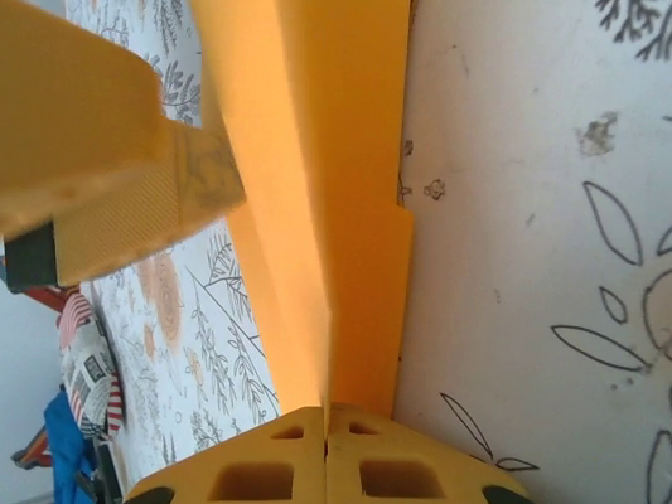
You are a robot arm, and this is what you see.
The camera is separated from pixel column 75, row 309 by 43.3 cm.
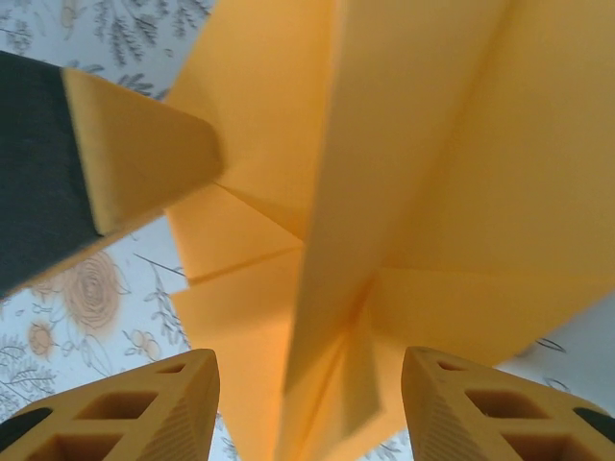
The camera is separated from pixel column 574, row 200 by 8.7 cm.
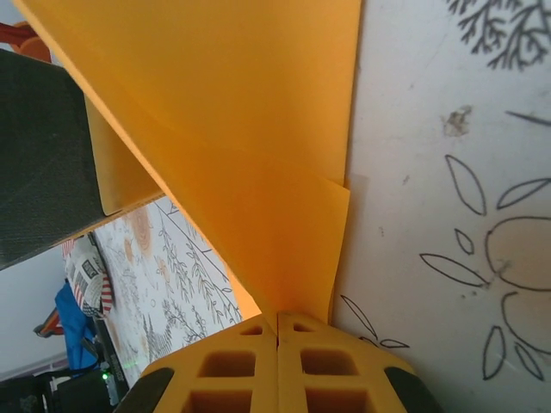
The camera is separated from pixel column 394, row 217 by 6.5 cm.
